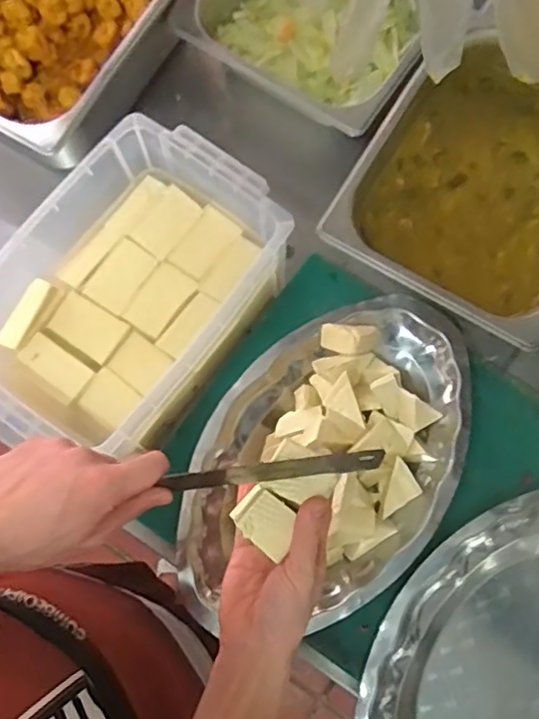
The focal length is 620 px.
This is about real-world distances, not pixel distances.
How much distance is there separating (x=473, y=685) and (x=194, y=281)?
52.4 centimetres

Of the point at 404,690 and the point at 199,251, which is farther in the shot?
the point at 199,251

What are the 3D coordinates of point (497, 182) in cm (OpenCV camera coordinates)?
(27.6, -20.8, 76.5)

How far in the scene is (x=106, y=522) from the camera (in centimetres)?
41.8

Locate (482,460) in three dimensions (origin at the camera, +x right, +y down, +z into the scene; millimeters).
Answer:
(241, 114, 675)

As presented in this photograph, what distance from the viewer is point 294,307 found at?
2.457 ft

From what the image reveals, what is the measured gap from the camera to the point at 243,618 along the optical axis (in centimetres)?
46.2

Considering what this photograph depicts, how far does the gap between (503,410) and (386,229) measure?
9.95 inches

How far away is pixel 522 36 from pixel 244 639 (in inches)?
18.11

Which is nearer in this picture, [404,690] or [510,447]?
[404,690]

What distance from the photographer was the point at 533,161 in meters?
0.774

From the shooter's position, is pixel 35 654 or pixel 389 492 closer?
pixel 35 654

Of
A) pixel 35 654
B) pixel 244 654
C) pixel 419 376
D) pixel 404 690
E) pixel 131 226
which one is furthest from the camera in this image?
pixel 131 226

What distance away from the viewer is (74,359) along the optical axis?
2.282 feet

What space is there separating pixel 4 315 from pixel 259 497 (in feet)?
1.266

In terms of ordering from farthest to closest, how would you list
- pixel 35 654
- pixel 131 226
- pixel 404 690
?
pixel 131 226
pixel 404 690
pixel 35 654

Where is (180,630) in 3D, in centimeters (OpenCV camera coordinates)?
(-9.4, 28.6, 62.8)

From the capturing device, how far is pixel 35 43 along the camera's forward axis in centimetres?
89.6

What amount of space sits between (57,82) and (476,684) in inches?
35.29

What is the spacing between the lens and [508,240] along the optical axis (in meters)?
0.740

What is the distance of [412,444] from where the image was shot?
0.642m

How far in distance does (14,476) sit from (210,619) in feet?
0.877

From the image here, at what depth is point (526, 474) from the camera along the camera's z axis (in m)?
0.657
